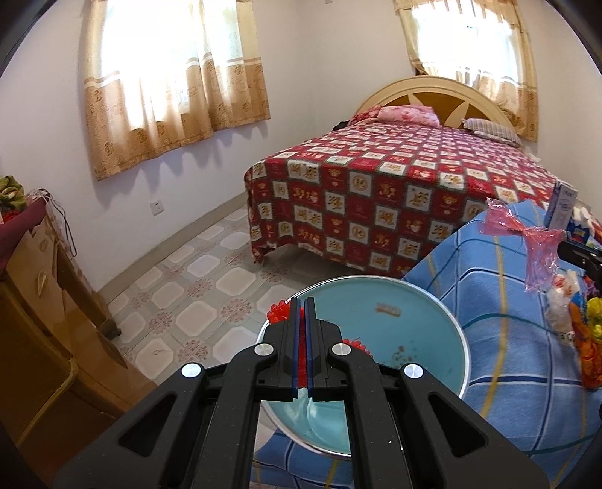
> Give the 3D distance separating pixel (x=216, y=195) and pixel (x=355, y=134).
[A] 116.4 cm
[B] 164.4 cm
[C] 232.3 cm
[A]
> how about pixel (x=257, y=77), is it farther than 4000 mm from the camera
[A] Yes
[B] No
[B]
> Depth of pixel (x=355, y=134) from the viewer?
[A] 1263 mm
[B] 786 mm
[A]
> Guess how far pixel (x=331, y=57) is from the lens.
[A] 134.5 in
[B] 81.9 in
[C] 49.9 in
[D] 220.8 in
[B]
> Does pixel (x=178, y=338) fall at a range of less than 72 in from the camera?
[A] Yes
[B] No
[A]
